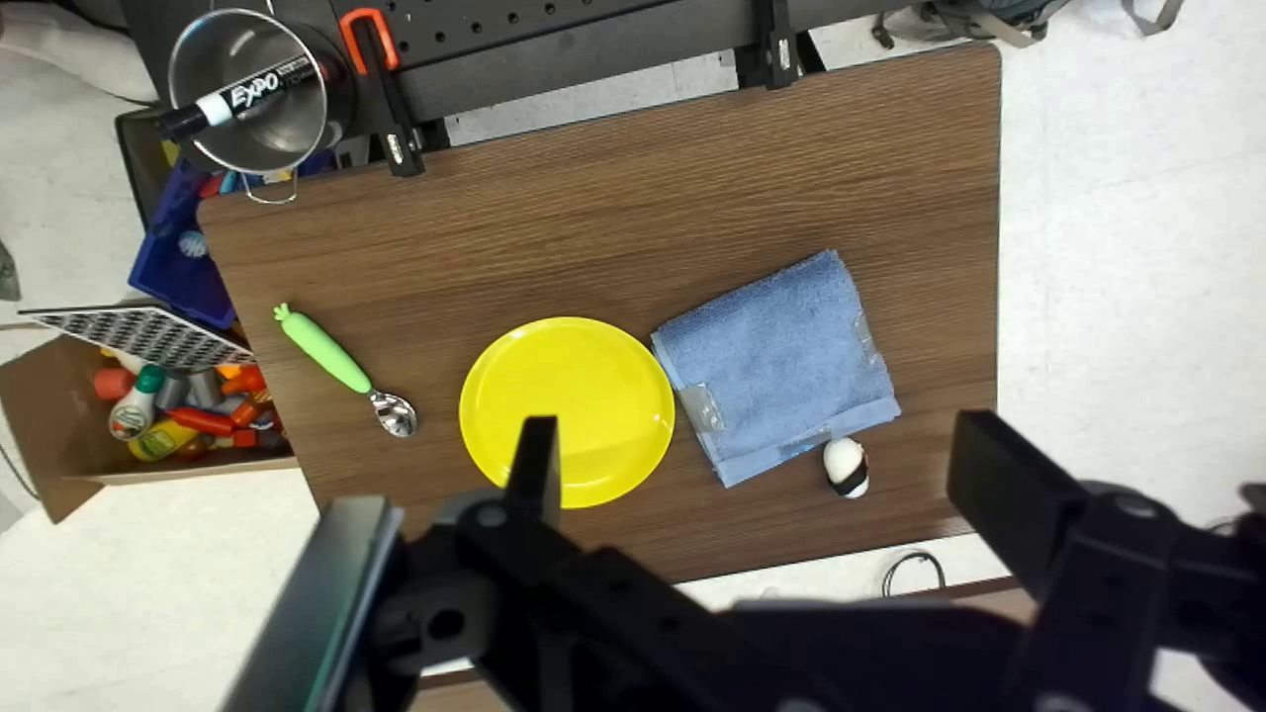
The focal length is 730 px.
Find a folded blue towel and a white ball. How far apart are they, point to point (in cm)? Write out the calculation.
Folded blue towel: at (791, 357), depth ~ 61.6 cm
White ball: at (844, 458), depth ~ 65.5 cm
Gap across the image ~ 10.7 cm
Depth gap = 65.5 - 61.6 = 3.9 cm
Straight-line distance = sqrt(gap across the image**2 + depth gap**2) = sqrt(10.7**2 + 3.9**2) = 11.4 cm
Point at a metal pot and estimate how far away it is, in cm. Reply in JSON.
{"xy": [248, 130], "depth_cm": 53.0}
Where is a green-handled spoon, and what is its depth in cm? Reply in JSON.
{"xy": [331, 357], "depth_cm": 58.9}
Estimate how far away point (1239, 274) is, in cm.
138.6
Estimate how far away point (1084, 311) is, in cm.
140.7
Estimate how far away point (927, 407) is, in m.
0.658
